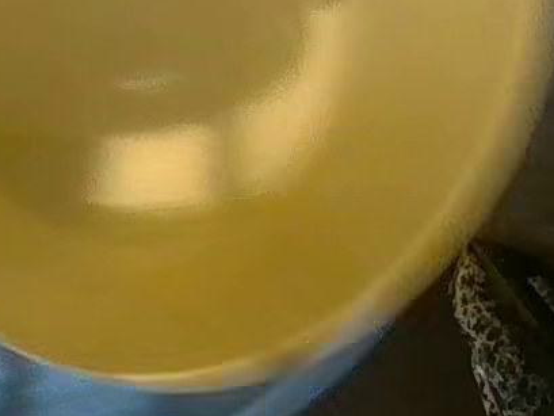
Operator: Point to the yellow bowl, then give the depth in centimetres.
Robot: x=198, y=76, 19.8 cm
